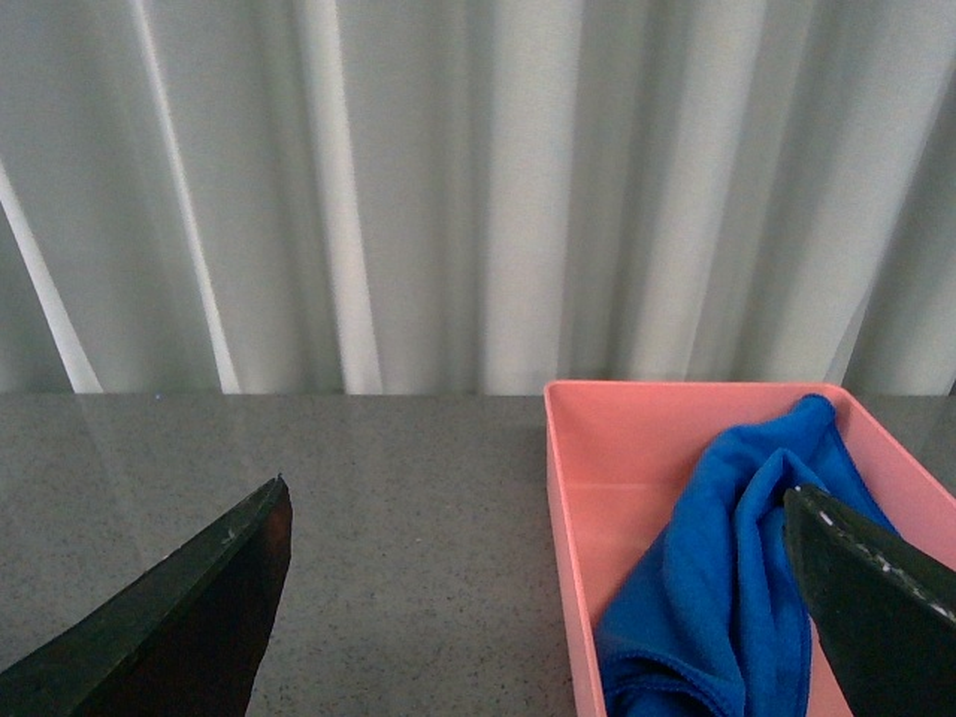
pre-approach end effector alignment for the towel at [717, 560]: Right by 0.147 meters and down by 0.232 meters.
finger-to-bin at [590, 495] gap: 0.442 meters.
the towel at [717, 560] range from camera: 0.384 meters.
